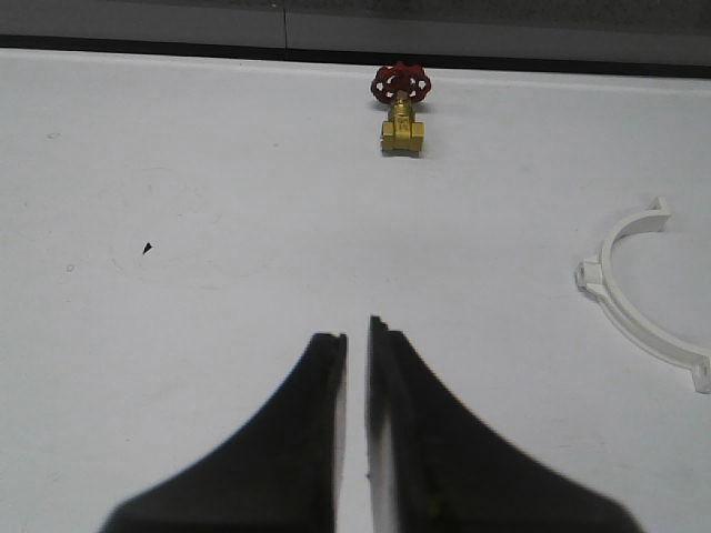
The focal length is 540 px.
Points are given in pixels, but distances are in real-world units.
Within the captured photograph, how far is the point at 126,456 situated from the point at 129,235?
15.8cm

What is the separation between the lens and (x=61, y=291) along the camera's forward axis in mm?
368

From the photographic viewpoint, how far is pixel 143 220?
407 mm

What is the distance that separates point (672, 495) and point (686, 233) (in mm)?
204

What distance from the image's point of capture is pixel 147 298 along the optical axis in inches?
14.48

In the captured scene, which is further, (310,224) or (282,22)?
(282,22)

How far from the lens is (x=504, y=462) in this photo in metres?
0.069

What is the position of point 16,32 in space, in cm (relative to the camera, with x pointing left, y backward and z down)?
(32.4, -52.2, -19.9)

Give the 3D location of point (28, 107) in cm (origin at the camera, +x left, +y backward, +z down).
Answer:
(28.3, -47.5, -11.6)

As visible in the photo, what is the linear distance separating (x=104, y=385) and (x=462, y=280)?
24.2 cm

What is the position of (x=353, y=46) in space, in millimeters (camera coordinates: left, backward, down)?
(3, -529, -190)

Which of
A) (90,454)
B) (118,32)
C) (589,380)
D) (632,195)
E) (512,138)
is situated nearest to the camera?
(90,454)

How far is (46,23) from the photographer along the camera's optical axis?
0.514 meters

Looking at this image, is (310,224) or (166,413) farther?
(310,224)

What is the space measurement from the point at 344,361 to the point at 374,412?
0.012m

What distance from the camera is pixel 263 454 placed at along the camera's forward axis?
0.230ft

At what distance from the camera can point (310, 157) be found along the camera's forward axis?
1.495ft

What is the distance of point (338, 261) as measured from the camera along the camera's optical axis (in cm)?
39.4

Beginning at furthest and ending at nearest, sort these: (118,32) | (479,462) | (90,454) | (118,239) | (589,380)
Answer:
(118,32) > (118,239) > (589,380) > (90,454) > (479,462)

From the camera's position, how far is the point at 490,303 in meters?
0.377

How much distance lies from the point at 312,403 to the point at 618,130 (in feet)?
1.598

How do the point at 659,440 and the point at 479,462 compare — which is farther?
the point at 659,440

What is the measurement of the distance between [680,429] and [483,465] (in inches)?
12.97
